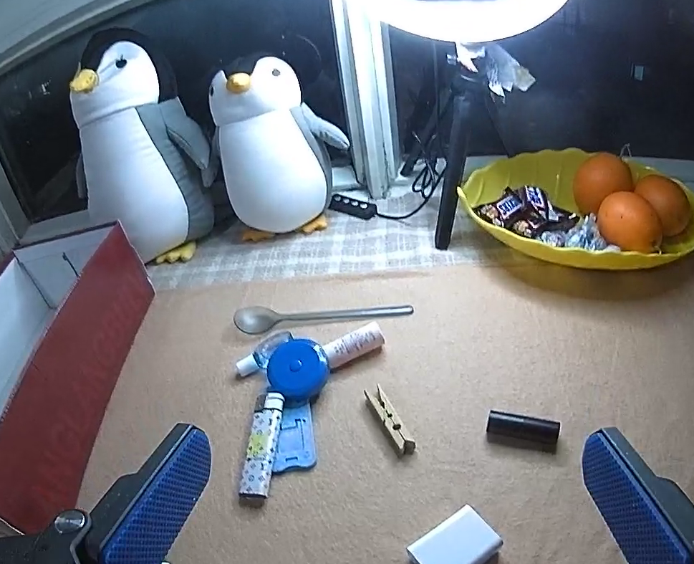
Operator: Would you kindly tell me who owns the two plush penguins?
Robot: I'm sorry, but the photo can't show who owns the plush penguins.
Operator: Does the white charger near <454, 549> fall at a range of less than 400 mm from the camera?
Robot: yes
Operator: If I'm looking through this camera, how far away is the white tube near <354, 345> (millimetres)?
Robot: 356 mm
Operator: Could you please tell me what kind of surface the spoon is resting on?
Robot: The spoon is resting on a flat surface covered with tan cloth.
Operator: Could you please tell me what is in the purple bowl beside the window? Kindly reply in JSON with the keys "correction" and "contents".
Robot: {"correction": "The bowl is yellow, not purple.", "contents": ["orange fruits", "wrapped candies"]}
